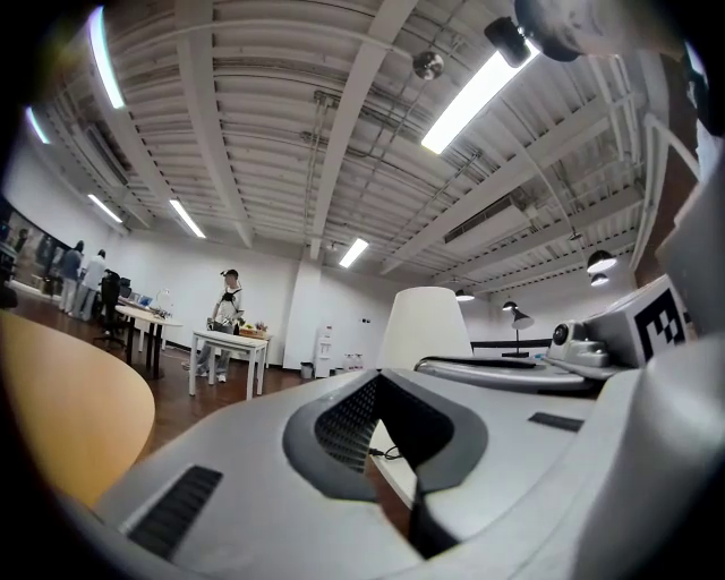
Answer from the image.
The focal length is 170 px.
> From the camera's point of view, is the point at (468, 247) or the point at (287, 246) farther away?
point at (287, 246)
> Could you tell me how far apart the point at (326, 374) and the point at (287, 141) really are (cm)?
371
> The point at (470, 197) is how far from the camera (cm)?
193
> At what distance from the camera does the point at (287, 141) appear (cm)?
144
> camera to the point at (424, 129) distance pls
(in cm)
130
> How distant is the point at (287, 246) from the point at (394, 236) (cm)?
243
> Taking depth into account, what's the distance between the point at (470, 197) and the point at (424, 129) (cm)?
108
